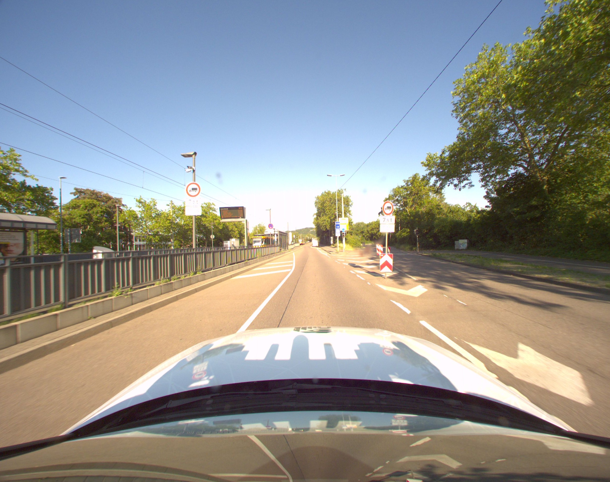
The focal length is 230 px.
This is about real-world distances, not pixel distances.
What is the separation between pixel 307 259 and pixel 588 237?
1934cm

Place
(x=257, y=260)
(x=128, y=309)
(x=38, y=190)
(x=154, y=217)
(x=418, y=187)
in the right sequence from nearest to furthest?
(x=128, y=309), (x=257, y=260), (x=38, y=190), (x=418, y=187), (x=154, y=217)

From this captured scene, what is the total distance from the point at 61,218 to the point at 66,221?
4.55 m

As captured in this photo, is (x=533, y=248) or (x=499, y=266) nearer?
(x=499, y=266)

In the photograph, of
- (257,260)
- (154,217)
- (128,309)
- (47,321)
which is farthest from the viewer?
(154,217)

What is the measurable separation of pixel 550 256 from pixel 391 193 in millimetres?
29192

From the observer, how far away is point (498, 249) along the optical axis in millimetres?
22938

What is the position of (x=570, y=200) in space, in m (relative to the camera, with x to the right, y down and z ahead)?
(17.02, -2.51, 14.86)

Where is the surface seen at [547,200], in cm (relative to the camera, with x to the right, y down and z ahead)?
(1725, -277, 1654)

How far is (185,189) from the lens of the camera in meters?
8.83

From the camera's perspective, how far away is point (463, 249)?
30114 millimetres

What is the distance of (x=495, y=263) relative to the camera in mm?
13285

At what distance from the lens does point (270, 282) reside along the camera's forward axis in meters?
9.44

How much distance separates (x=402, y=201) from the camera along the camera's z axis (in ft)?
136

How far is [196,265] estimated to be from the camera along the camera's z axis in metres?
8.54

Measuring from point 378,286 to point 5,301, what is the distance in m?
8.54

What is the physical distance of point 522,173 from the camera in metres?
20.9

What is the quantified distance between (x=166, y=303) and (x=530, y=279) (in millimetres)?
12781

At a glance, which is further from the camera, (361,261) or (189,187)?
(361,261)

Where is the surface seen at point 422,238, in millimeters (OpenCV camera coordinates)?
(17742, -192, 35801)

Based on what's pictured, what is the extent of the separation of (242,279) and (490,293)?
9.29 m

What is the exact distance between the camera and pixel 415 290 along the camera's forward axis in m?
7.40
